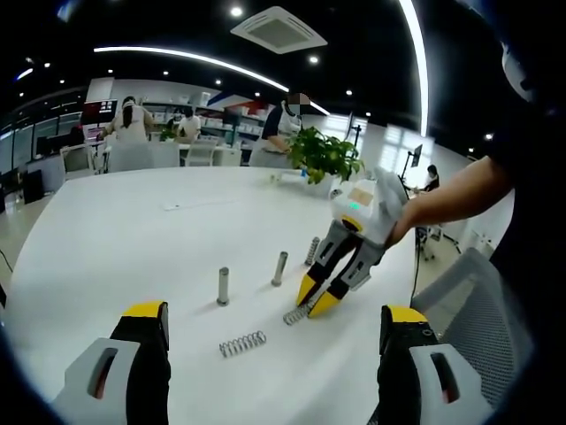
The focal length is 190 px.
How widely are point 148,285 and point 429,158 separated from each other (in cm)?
558.4

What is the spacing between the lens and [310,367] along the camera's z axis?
0.515 ft

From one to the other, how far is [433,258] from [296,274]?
3427mm

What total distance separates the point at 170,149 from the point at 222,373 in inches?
47.50

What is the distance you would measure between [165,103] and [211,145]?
116.66 inches

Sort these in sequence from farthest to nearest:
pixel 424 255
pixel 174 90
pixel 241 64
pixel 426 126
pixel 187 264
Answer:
1. pixel 174 90
2. pixel 241 64
3. pixel 426 126
4. pixel 424 255
5. pixel 187 264

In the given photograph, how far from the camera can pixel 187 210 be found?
464mm

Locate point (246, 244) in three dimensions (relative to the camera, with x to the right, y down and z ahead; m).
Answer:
(-0.065, 0.049, 0.374)

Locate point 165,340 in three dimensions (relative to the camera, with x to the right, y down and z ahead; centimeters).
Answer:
(-5.6, 6.0, 6.7)

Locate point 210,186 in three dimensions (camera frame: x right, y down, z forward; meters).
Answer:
(-0.274, -0.139, 0.717)

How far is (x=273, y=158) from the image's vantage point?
1.567 meters

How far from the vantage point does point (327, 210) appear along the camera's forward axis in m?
0.728

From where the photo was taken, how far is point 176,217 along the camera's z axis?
0.412 metres

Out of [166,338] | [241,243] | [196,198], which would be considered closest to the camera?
[166,338]

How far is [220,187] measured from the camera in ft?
2.386

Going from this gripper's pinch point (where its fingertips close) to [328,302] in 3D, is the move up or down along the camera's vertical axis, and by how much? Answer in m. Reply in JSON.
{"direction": "down", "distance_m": 0.045}

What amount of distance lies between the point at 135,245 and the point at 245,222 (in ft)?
0.890

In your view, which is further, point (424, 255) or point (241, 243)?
point (424, 255)

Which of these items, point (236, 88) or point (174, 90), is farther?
point (236, 88)

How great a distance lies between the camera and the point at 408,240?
1.971 ft

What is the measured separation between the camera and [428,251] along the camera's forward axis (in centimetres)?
260.1

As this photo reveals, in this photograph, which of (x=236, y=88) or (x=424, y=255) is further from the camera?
(x=236, y=88)

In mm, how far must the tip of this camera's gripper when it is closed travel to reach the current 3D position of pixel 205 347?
119

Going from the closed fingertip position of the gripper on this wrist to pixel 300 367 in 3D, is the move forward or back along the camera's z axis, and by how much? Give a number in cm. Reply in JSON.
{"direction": "forward", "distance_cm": 4.1}

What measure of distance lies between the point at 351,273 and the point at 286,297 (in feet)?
0.337

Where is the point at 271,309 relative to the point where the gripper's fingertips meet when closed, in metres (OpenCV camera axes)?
(-0.012, 0.061, 0.117)

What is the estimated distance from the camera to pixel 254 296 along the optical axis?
24.9 centimetres
